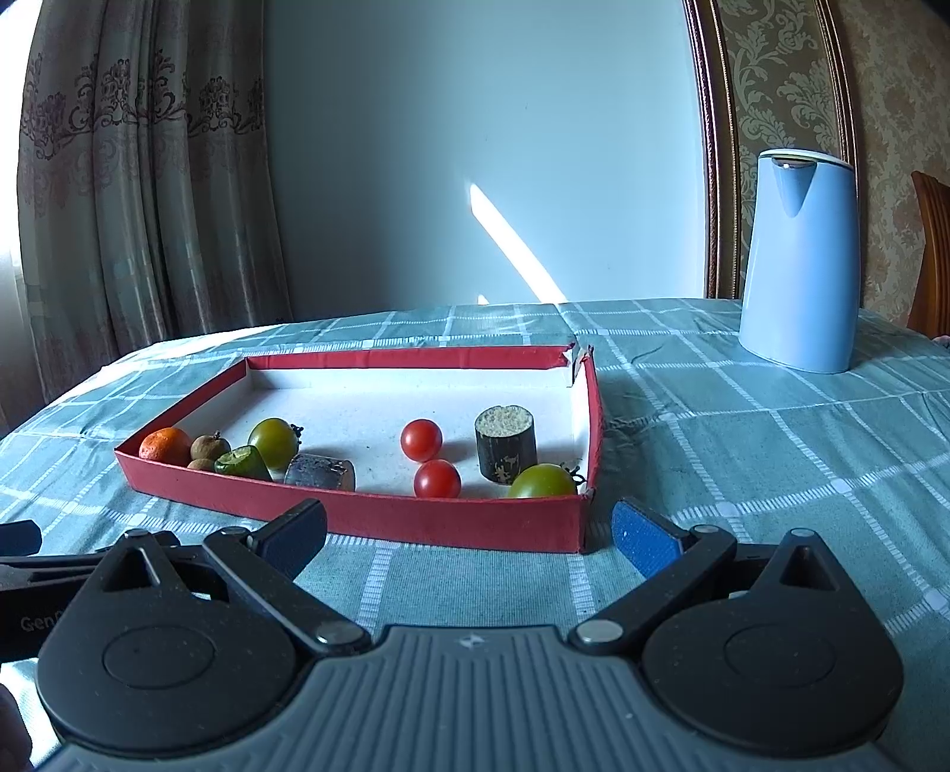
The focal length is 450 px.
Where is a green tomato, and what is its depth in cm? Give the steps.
Location: (539, 481)
Edge pixels: (513, 482), (572, 478)
Apparent size = √((572 - 513)² + (482 - 478)²) = 59 px
Physical size ≈ 2.8 cm
Depth = focal length · physical size / apparent size = 450 · 2.8 / 59 = 21.4 cm
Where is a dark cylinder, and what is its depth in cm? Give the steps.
Location: (506, 446)
Edge pixels: (477, 448), (535, 442)
Apparent size = √((535 - 477)² + (448 - 442)²) = 58 px
Physical size ≈ 3.2 cm
Depth = focal length · physical size / apparent size = 450 · 3.2 / 58 = 24.8 cm
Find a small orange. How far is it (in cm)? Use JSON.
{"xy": [170, 446], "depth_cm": 25.1}
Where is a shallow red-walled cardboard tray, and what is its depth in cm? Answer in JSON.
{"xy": [552, 524], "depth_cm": 18.6}
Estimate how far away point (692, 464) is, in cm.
24.5
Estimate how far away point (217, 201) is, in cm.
101.8
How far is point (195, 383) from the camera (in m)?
0.438
